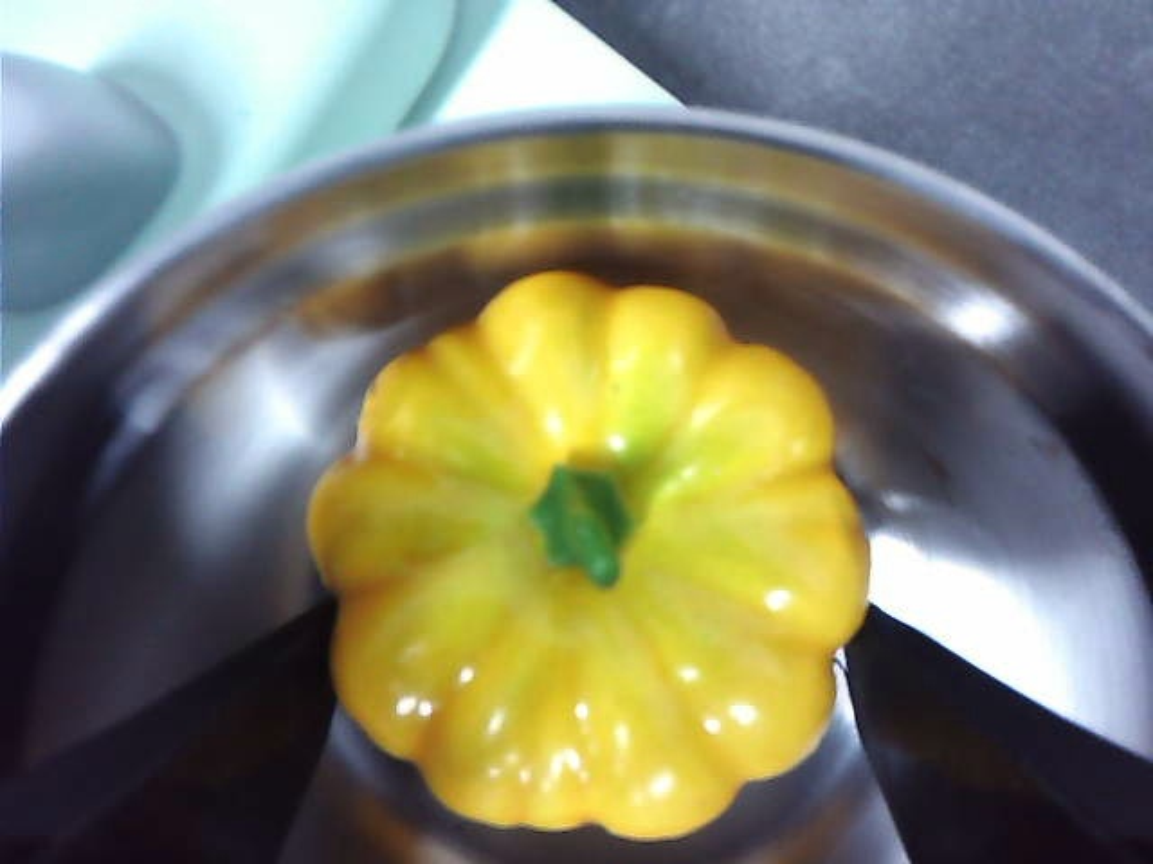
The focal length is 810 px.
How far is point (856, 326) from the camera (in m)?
0.143
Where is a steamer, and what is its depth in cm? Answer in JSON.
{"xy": [1009, 542], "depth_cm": 14.8}
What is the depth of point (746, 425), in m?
0.100
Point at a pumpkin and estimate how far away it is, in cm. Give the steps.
Location: (586, 560)
Edge pixels: (310, 528), (868, 578)
Span in pixels = sqrt((868 - 310)**2 + (578 - 528)**2) = 560 px
Real span ~ 6.7 cm
Distance from the camera = focal length * real span / span in pixels = 810 * 6.7 / 560 = 9.7 cm
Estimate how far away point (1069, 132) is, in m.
0.214
